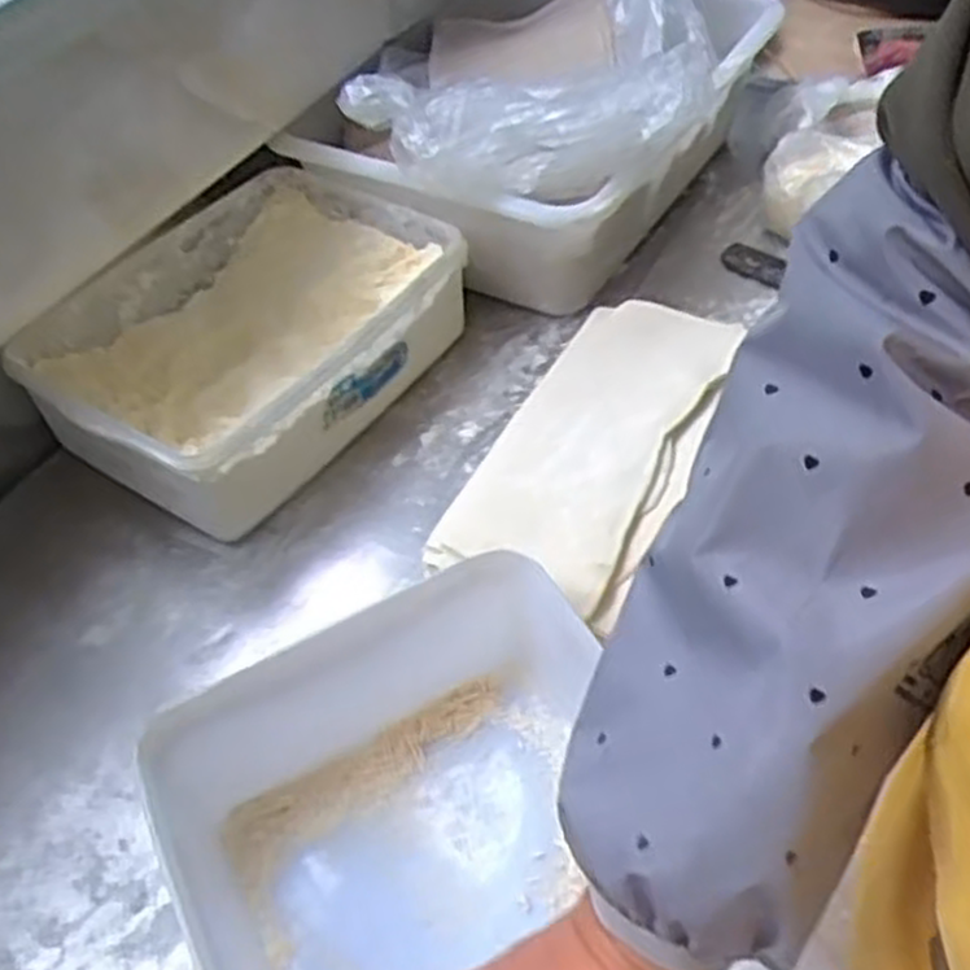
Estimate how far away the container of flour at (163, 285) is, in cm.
71.9
